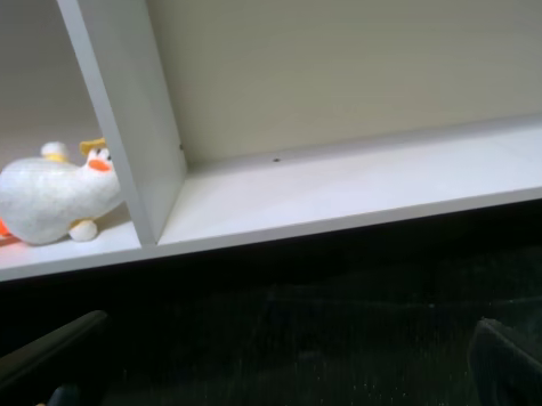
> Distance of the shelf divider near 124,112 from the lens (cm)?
28.3 centimeters
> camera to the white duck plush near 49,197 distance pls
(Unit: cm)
30.8 centimeters
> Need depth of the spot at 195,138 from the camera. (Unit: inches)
17.3 inches
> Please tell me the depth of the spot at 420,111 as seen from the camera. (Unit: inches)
17.3 inches
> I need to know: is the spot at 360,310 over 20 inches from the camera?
nope
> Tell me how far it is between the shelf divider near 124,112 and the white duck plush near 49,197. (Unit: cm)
9.7 centimeters
